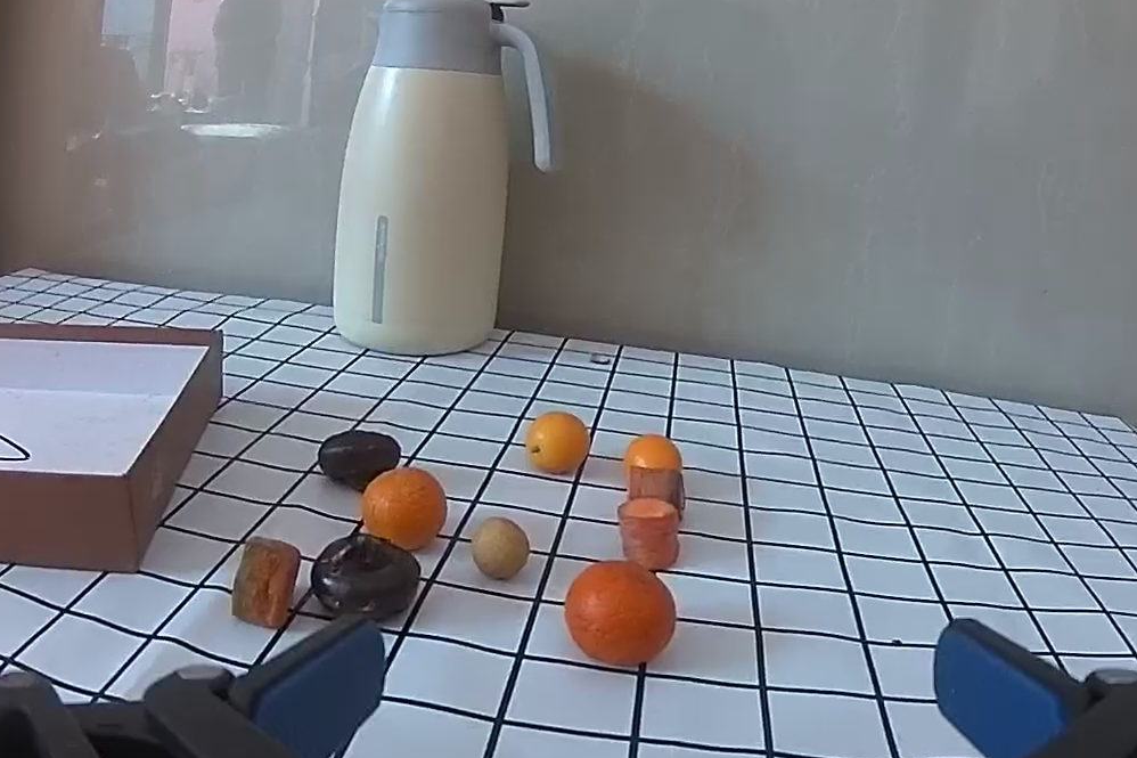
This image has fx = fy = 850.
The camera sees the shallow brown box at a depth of 15.6 inches.
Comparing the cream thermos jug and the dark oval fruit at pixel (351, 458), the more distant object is the cream thermos jug.
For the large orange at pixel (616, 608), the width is 1.6 inches.
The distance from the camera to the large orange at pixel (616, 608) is 12.1 inches.
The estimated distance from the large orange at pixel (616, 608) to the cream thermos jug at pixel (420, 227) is 15.2 inches.
